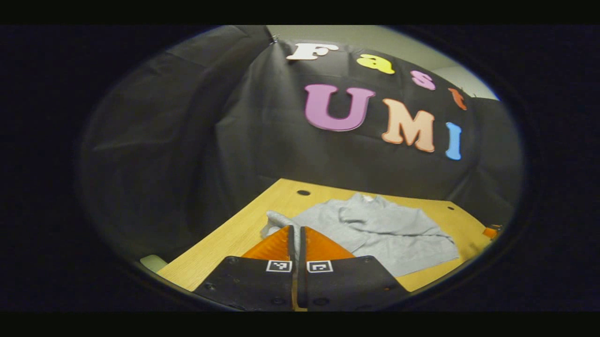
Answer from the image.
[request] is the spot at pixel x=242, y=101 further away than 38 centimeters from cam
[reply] yep
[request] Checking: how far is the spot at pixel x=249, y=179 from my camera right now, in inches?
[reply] 29.4 inches from the camera.
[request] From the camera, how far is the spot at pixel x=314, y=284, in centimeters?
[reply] About 4.9 centimeters.
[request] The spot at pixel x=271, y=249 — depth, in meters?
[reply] It's 0.088 meters away.
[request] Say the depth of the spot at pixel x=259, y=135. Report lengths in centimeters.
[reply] Approximately 68.6 centimeters.
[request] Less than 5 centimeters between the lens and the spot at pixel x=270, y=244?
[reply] nope
